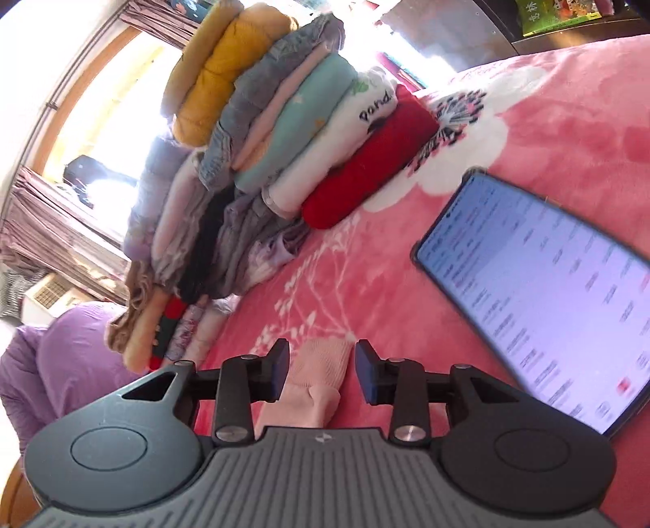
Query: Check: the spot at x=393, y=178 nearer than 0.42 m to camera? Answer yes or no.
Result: yes
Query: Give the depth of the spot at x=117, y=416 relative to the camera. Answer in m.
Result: 0.050
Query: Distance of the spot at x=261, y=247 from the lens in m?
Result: 0.401
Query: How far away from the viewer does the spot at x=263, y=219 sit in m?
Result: 0.383
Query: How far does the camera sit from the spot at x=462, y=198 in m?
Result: 0.167
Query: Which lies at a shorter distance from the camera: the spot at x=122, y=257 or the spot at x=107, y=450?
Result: spot at x=107, y=450
